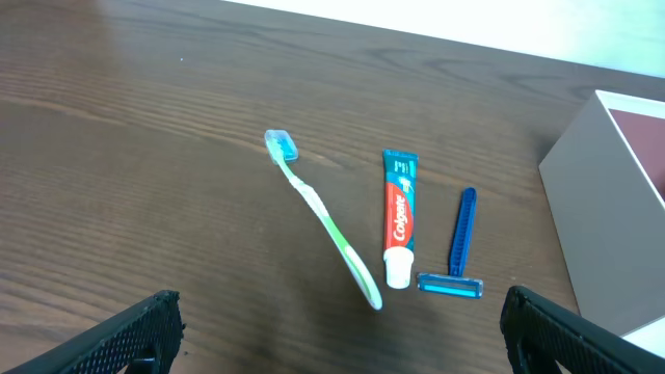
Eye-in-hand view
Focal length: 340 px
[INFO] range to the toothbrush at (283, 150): 0.317 metres.
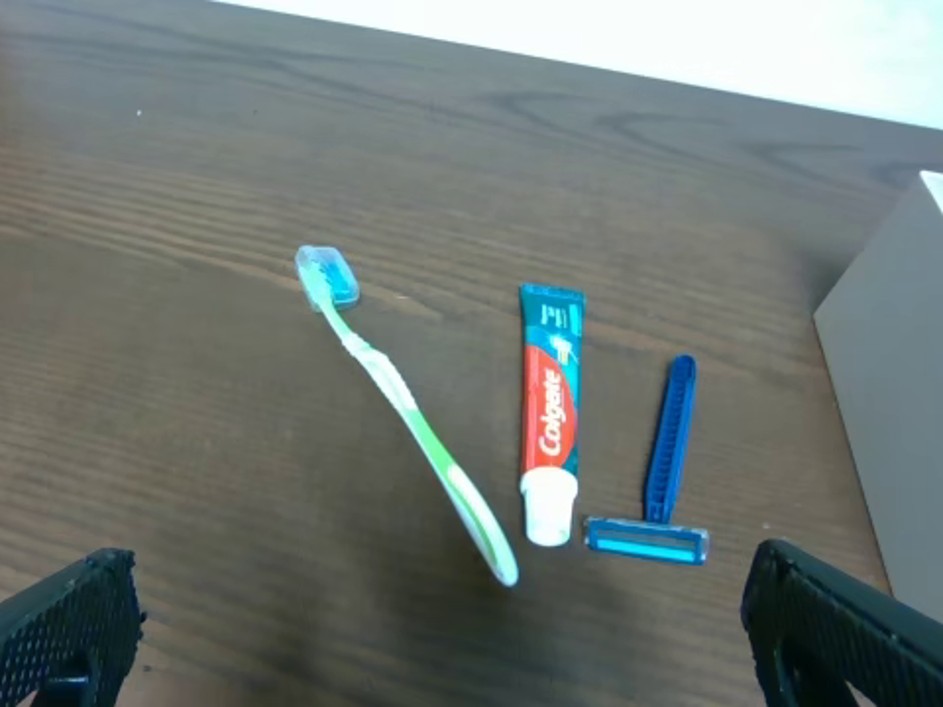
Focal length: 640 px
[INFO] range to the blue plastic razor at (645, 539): 0.242 metres.
